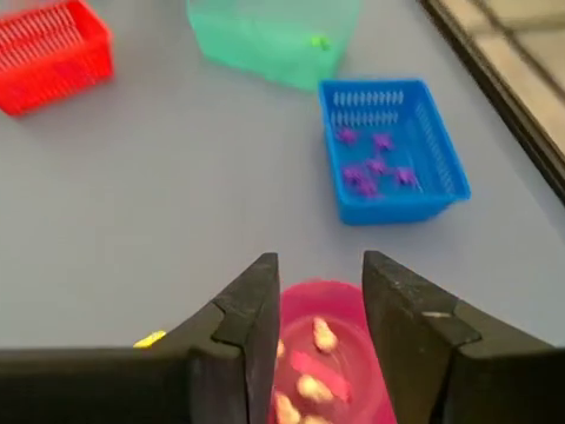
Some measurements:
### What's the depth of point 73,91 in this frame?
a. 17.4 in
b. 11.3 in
a

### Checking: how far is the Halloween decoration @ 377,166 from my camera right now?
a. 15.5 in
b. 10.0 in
a

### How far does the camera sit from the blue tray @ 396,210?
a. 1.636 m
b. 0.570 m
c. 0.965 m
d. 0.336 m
d

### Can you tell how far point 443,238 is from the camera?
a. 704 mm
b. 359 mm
b

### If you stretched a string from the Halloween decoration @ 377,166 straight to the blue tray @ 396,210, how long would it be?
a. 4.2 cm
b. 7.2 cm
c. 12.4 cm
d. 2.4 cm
b

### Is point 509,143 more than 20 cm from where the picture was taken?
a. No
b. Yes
b

